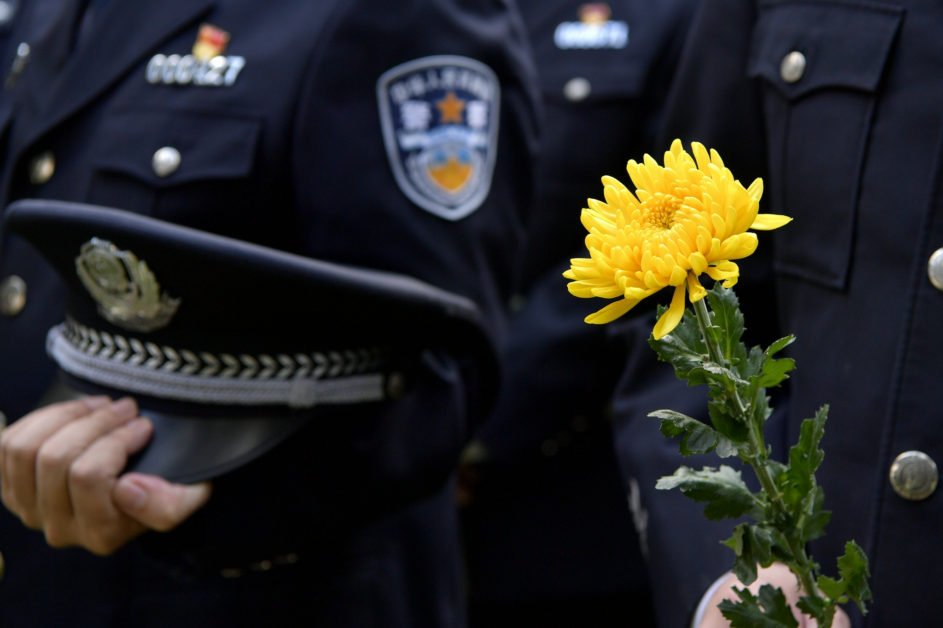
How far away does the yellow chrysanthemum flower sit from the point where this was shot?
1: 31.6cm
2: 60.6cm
2: 60.6cm
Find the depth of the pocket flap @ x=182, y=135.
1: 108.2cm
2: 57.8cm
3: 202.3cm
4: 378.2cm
1: 108.2cm
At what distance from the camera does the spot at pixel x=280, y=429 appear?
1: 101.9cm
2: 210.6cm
1: 101.9cm
